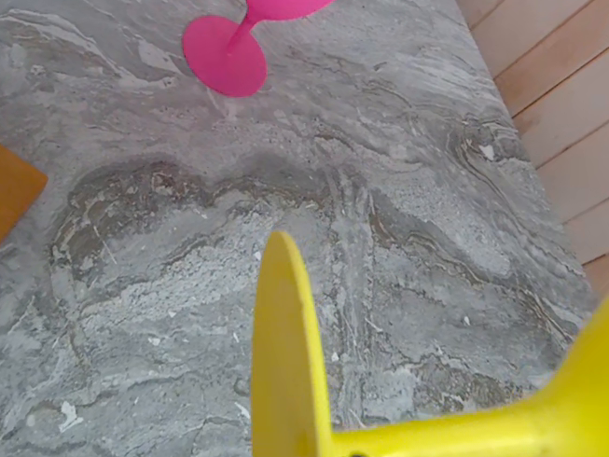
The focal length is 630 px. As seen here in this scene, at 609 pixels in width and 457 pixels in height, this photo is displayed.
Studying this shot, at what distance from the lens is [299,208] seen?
0.492 m

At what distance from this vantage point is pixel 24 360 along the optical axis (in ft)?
1.168

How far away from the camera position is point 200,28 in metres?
0.503

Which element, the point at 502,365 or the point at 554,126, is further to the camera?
the point at 554,126

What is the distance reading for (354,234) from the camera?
51.3 centimetres

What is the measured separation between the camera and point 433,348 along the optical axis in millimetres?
510

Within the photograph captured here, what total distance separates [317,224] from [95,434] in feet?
0.689

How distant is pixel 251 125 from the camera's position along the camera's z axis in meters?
0.497

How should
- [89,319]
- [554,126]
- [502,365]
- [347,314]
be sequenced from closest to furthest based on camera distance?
[89,319] → [347,314] → [502,365] → [554,126]

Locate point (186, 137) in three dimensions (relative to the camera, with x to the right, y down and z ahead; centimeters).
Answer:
(-8.7, -6.4, 46.2)

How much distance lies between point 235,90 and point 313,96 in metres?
0.079

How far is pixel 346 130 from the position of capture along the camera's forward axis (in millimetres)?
551

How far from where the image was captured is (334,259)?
0.491 m

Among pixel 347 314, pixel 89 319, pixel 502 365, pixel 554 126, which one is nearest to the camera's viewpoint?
pixel 89 319

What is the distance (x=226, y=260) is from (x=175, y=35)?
0.582ft

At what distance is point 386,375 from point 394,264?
0.285 feet

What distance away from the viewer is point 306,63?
0.556m

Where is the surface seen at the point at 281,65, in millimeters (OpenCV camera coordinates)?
(-21, -135, 540)

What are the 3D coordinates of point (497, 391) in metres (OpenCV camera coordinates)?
(0.159, 0.121, 0.529)

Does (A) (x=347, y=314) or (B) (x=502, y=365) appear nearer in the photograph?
(A) (x=347, y=314)

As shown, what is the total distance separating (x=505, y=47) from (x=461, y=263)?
0.344m

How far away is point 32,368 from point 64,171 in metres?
0.114
